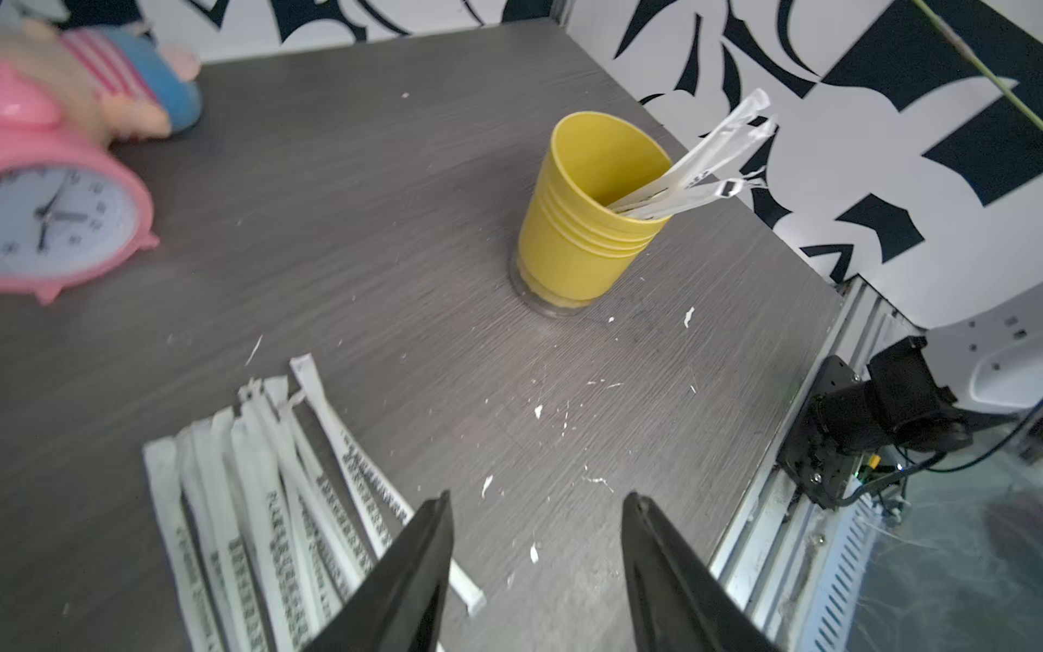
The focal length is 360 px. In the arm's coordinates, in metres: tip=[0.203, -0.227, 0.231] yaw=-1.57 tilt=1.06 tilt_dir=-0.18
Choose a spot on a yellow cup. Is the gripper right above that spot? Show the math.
Yellow cup: at (581, 243)
Spot straight below the gripper: (448, 543)
Gap right in the picture: about 0.070 m
Gap up in the picture: about 0.188 m
Picture right, in the arm's axes = (cos(yaw), sin(yaw)) = (cos(-1.57), sin(-1.57)) = (0.001, -1.000)
Picture up, in the arm's axes = (-sin(yaw), cos(yaw)) = (1.000, 0.001)
Move = gap right * picture right + gap up * picture up = 0.070 * (0.001, -1.000) + 0.188 * (1.000, 0.001) = (0.188, -0.070) m
New position = tip + move = (0.203, -0.227) + (0.188, -0.070) = (0.391, -0.297) m
Distance to move = sqrt(0.188^2 + (-0.070)^2) = 0.201 m
Lined up (within 0.02 m)? 0.201 >= 0.02, so no
